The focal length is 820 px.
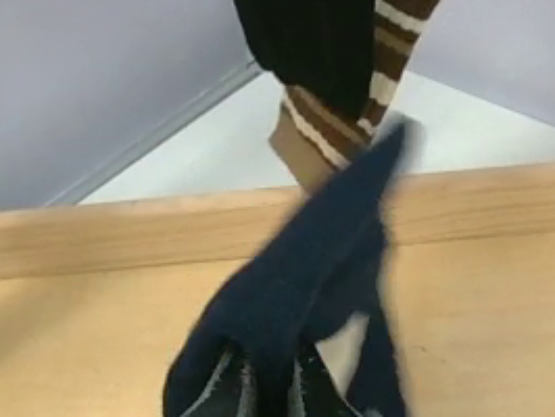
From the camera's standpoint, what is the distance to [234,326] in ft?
0.45

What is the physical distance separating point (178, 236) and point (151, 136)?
0.22 m

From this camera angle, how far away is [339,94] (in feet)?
1.22

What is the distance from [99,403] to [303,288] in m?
0.35

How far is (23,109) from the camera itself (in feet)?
2.07

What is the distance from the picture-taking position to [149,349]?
1.613 feet

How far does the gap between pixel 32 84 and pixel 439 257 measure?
1.091 ft

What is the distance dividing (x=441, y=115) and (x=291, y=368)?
54.4 cm

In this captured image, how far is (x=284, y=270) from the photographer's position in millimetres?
145

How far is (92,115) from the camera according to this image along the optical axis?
2.246ft

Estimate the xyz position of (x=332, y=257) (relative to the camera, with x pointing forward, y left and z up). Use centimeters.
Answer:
(15.1, -1.0, -0.9)

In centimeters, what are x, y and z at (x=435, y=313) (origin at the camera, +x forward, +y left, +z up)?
(49.2, -9.6, -6.4)

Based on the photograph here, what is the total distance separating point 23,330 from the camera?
0.51 meters

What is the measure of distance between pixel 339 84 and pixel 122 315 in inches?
9.05

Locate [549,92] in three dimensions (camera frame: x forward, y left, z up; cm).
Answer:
(63.0, -21.0, 8.9)

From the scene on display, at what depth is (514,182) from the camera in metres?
0.51

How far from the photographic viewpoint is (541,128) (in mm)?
624
